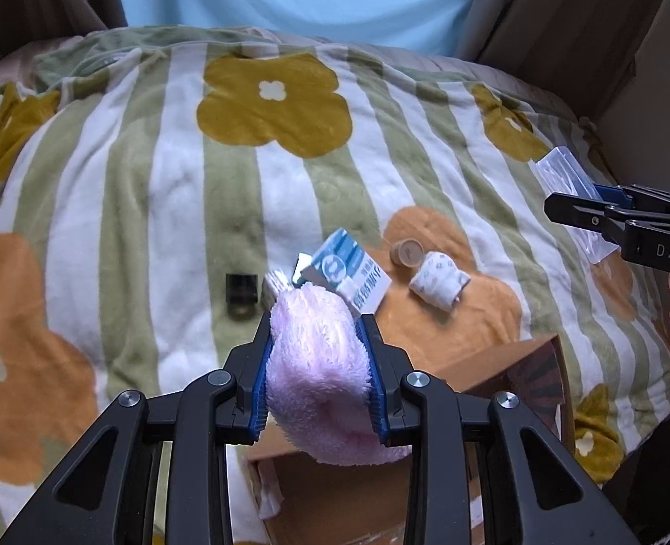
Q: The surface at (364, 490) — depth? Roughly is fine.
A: 25 cm
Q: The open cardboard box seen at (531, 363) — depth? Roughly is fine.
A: 30 cm
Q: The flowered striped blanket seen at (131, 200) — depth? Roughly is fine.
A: 28 cm
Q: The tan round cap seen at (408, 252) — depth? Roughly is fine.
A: 38 cm
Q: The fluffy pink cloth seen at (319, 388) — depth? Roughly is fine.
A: 9 cm
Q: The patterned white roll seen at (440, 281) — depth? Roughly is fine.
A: 35 cm
